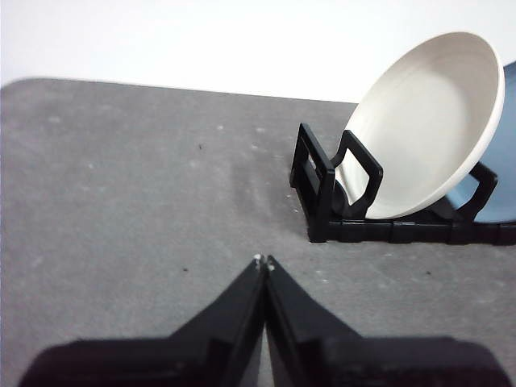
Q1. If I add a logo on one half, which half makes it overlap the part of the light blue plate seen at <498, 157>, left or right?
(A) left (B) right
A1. B

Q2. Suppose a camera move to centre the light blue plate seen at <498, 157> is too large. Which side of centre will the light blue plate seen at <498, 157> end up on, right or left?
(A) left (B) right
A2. A

